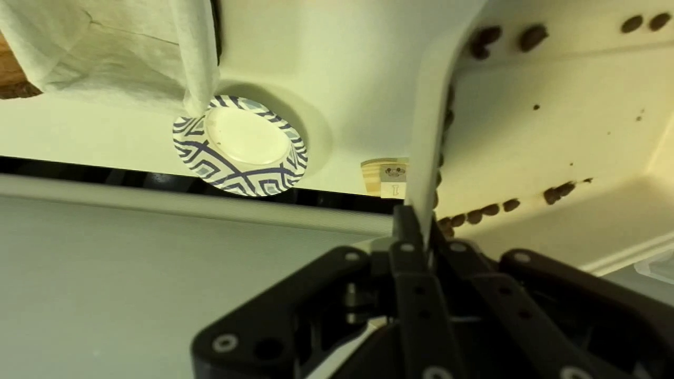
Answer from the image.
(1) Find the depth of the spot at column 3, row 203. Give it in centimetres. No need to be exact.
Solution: About 58 centimetres
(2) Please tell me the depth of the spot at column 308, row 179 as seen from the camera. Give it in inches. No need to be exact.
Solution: About 20 inches
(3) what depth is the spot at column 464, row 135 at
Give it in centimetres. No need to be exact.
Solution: About 17 centimetres
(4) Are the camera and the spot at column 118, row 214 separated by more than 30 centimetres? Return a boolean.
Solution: True
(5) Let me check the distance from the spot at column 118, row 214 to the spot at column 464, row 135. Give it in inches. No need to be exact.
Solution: About 22 inches
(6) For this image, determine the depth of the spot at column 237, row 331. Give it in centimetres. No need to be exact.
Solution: About 9 centimetres
